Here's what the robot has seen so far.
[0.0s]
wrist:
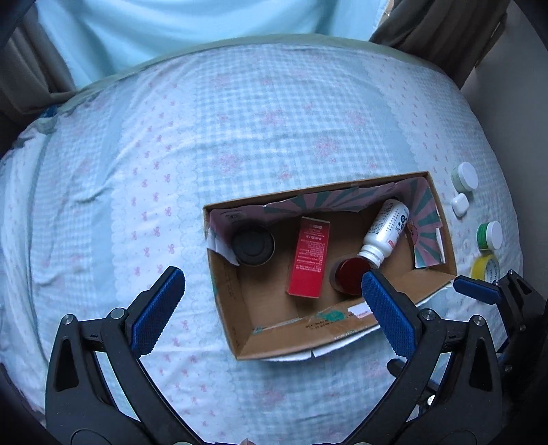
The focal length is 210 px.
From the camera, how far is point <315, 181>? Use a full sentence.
The camera sees point <315, 181> at a depth of 338 millimetres.

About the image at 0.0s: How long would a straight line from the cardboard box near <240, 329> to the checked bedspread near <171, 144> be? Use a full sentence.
distance from the cardboard box near <240, 329> to the checked bedspread near <171, 144> is roughly 327 millimetres

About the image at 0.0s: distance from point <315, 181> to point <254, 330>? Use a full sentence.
The vector from point <315, 181> to point <254, 330> has a length of 247 millimetres.

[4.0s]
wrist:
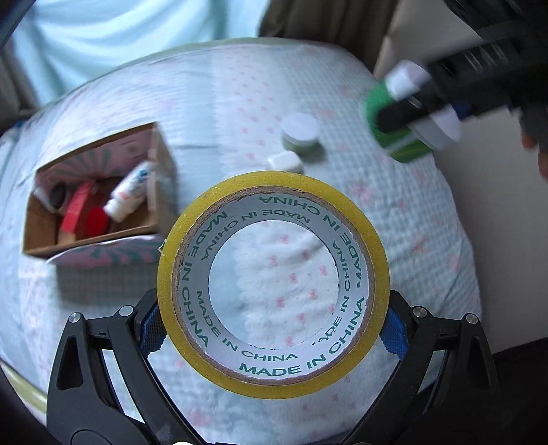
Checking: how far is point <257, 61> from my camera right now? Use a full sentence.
Point <257, 61> lies at roughly 479 millimetres from the camera.

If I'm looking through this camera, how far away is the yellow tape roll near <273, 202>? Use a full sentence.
The distance between the camera and the yellow tape roll near <273, 202> comes out to 89 millimetres.

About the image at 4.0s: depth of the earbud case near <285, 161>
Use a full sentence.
The range from the camera to the earbud case near <285, 161> is 345 millimetres.

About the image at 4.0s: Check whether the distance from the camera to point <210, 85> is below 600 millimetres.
yes

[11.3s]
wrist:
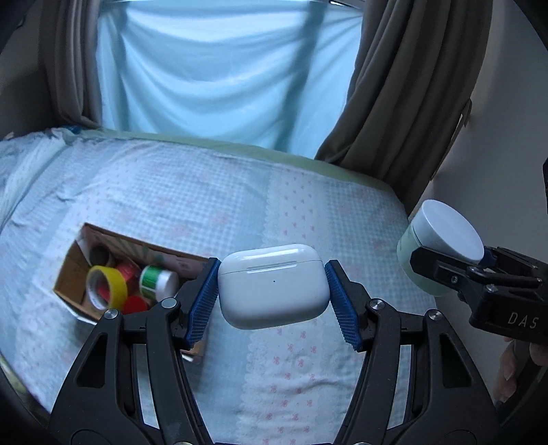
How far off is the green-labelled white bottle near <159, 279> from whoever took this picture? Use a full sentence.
The camera is separated from the green-labelled white bottle near <159, 279> by 319 millimetres.

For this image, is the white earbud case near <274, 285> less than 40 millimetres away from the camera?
no

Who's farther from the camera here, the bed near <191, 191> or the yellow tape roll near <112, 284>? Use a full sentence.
Between the bed near <191, 191> and the yellow tape roll near <112, 284>, the object deeper in the scene is the bed.

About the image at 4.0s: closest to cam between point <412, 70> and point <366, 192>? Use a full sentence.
Between point <412, 70> and point <366, 192>, the one more in the foreground is point <412, 70>.

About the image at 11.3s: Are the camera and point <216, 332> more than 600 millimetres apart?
no

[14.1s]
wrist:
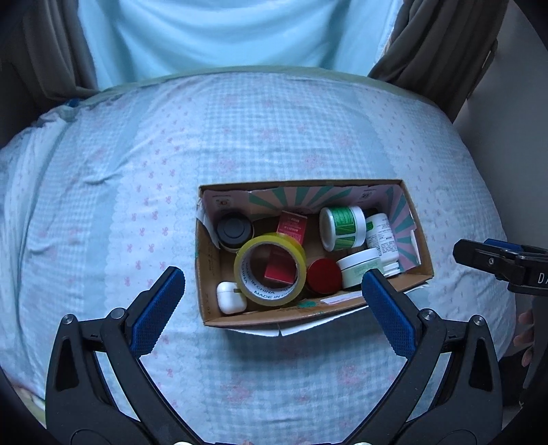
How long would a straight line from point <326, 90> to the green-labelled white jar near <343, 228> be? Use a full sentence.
The 3D distance between point <326, 90> and the green-labelled white jar near <343, 228> comes to 450 millimetres.

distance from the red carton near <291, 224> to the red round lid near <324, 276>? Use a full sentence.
Taking depth into account, the red carton near <291, 224> and the red round lid near <324, 276> are 90 millimetres apart.

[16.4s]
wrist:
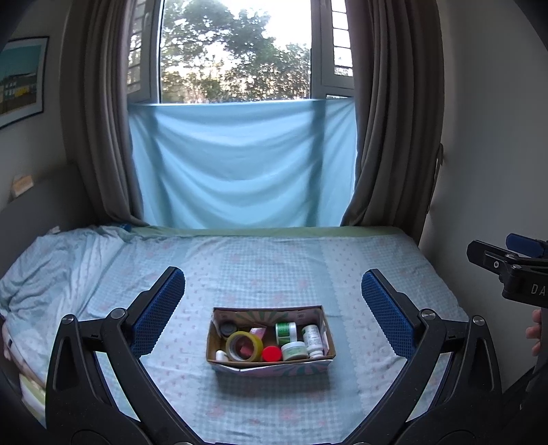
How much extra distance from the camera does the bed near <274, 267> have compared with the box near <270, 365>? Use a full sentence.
Depth-wise, the bed near <274, 267> exceeds the box near <270, 365> by 420 millimetres.

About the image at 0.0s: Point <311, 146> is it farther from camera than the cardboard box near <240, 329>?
yes

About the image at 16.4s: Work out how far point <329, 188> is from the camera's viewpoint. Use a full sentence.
Measured from the camera, point <329, 188> is 1193 millimetres away.

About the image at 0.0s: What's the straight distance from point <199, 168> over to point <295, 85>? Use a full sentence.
The segment joining point <199, 168> and point <295, 85> has a length of 267 millimetres.

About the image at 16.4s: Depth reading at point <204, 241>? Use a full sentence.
Looking through the camera, point <204, 241> is about 945 millimetres away.

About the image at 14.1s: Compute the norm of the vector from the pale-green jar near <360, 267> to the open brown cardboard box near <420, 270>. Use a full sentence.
Going straight from the pale-green jar near <360, 267> to the open brown cardboard box near <420, 270> covers 105 millimetres.

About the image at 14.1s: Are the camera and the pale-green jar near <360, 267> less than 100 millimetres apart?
no

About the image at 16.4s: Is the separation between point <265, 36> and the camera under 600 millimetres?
no

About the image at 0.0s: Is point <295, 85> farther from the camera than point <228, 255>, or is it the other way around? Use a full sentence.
Of point <295, 85> and point <228, 255>, the one with the larger depth is point <295, 85>.

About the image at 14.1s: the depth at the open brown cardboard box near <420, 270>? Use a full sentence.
Along the camera's viewing axis, the open brown cardboard box near <420, 270> is 258 millimetres out.

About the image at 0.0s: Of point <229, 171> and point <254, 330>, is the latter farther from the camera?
no

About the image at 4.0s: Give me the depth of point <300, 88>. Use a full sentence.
From where the picture was taken, point <300, 88> is about 447 millimetres away.

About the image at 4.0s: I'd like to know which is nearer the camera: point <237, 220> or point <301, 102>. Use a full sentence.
Of point <301, 102> and point <237, 220>, the one nearer the lens is point <237, 220>.

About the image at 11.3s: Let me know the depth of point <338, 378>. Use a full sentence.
The distance between the camera and point <338, 378> comes out to 301 millimetres.

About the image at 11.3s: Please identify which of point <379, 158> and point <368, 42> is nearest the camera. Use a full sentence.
Between point <379, 158> and point <368, 42>, the one closer to the camera is point <368, 42>.

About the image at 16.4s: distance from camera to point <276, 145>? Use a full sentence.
Along the camera's viewing axis, point <276, 145> is 1078 millimetres out.

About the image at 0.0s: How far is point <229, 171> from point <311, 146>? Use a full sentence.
In the real scene, point <229, 171> and point <311, 146> are separated by 148 millimetres, point to point.

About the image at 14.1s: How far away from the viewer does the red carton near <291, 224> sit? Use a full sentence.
The scene depth at the red carton near <291, 224> is 312 millimetres.

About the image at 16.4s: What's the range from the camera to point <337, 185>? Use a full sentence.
The camera sees point <337, 185> at a depth of 1186 millimetres.

